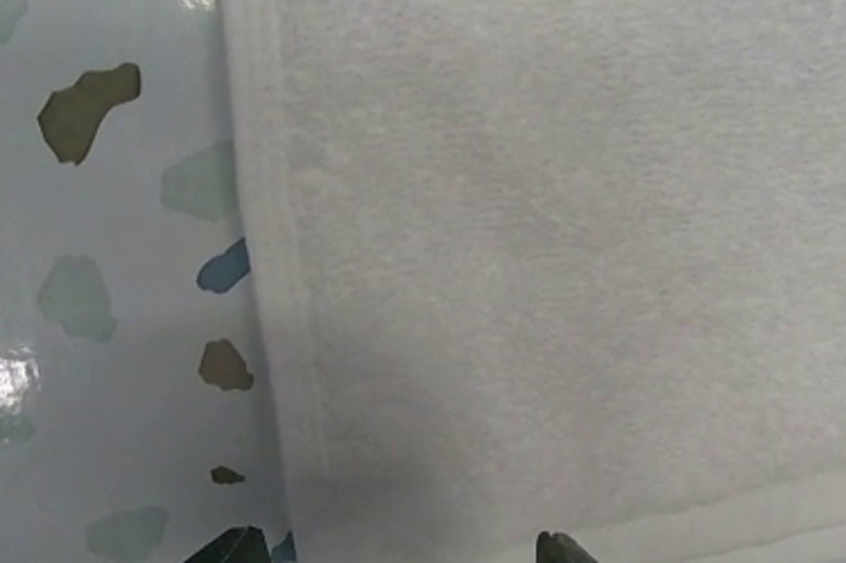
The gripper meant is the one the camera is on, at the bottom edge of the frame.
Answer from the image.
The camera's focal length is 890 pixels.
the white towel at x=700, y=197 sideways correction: right by 6 cm
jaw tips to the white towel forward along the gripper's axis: 7 cm
